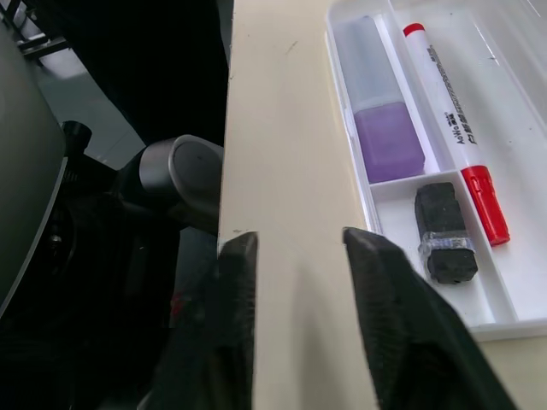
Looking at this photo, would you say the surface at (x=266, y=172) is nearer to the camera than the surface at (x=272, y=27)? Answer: yes
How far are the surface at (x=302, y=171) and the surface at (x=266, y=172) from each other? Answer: 2.0 centimeters
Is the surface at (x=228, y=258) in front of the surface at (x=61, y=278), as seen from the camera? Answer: yes
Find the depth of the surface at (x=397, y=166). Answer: 15.0 centimeters
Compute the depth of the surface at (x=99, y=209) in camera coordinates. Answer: 27.2 centimeters
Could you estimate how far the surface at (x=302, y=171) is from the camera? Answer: 17.8 centimeters
